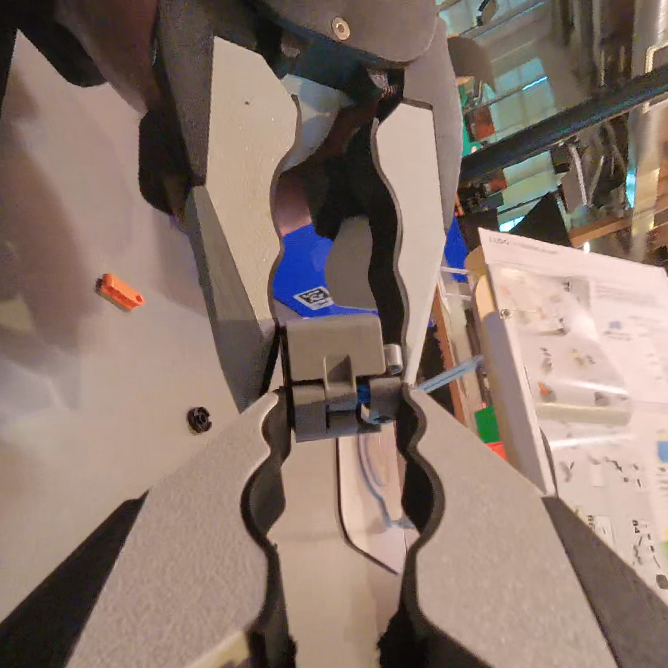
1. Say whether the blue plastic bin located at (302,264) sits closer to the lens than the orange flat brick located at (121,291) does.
Nope
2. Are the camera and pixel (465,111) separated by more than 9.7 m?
Nope
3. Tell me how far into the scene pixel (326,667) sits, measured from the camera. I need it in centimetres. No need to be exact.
Around 34 cm
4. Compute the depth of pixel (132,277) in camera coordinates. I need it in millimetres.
Around 308 mm
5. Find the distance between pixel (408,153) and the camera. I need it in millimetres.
Around 185 mm
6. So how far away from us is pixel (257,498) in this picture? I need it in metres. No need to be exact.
Around 0.09 m
